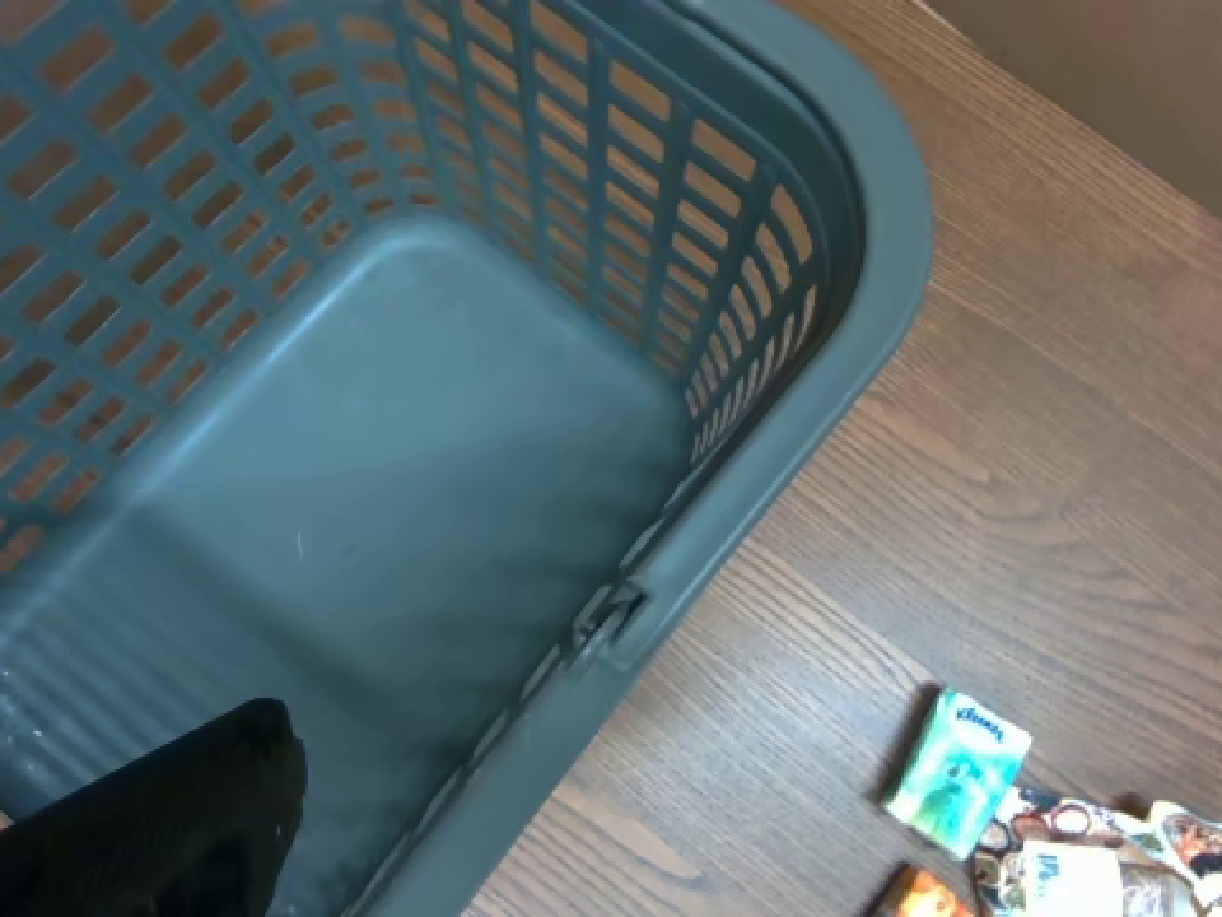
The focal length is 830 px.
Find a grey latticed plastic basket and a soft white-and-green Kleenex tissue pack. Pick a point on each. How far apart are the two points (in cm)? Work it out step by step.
Grey latticed plastic basket: at (418, 284), depth ≈ 46.7 cm
Soft white-and-green Kleenex tissue pack: at (971, 747), depth ≈ 44.8 cm
Gap across the image ≈ 39.9 cm
Depth gap = 46.7 − 44.8 = 1.9 cm
Straight-line distance = √(gap across the image² + depth gap²) = √(39.9² + 1.9²) = 39.9 cm
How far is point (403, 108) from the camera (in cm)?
38.2
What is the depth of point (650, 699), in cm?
46.0
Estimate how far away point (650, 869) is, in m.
0.441
